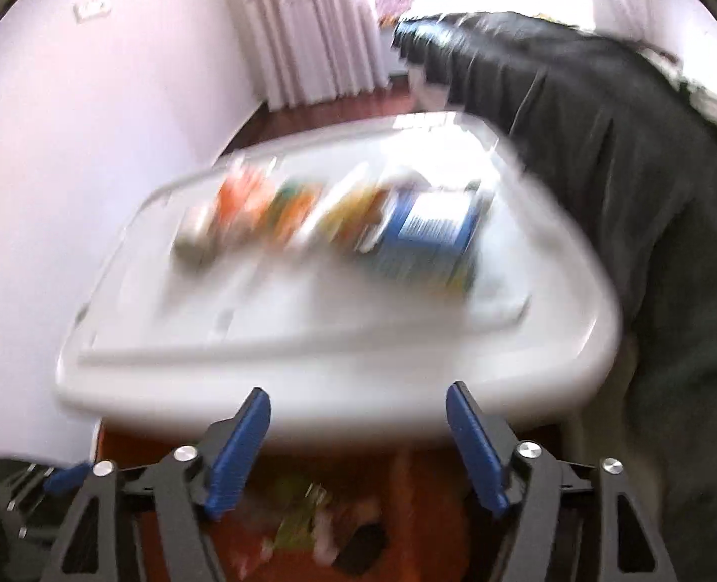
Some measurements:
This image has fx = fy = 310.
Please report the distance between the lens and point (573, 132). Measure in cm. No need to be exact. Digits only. 23
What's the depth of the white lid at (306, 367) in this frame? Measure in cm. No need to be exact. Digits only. 20
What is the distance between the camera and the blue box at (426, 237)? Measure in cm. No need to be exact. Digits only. 19
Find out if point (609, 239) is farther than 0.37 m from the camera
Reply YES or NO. NO
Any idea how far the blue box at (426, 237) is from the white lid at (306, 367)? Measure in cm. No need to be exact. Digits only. 12
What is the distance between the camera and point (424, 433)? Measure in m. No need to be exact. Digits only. 0.17
